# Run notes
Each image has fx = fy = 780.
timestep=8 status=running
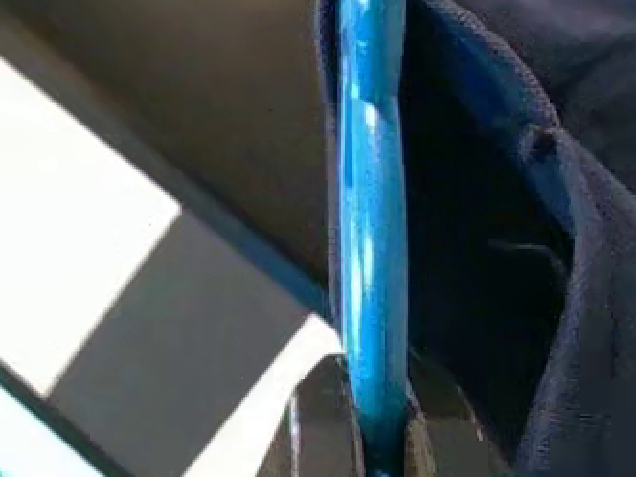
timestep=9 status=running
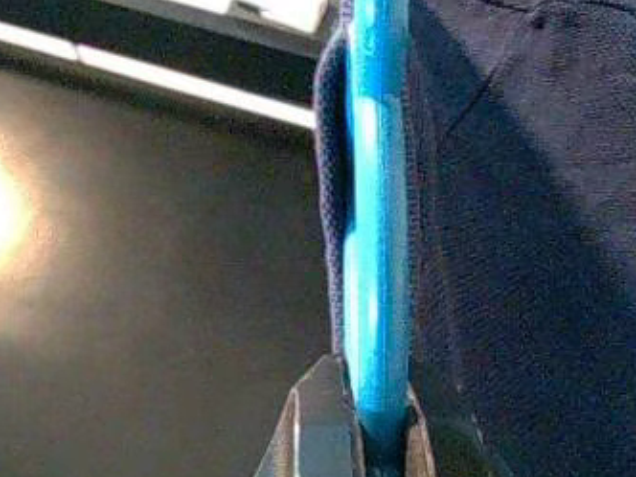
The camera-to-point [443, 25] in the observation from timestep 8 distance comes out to 0.119 m.
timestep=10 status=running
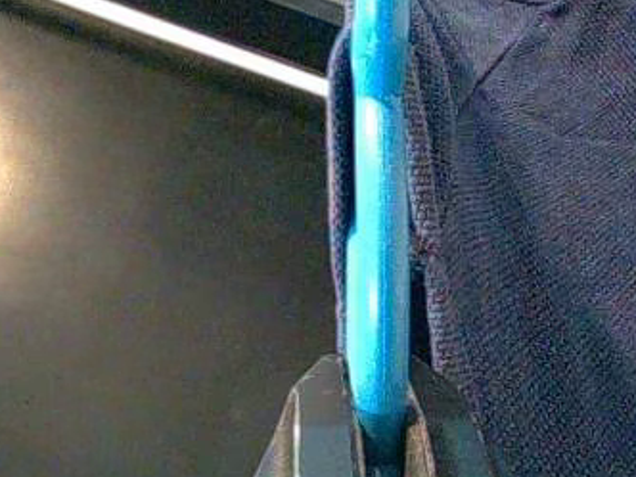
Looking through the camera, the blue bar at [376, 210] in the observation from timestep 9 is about 0.081 m away.
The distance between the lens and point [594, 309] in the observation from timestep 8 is 0.103 m.
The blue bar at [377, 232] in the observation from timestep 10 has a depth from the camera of 0.082 m.
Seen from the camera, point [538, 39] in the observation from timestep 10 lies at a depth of 0.167 m.
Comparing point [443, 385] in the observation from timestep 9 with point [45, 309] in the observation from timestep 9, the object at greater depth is point [45, 309] in the observation from timestep 9.
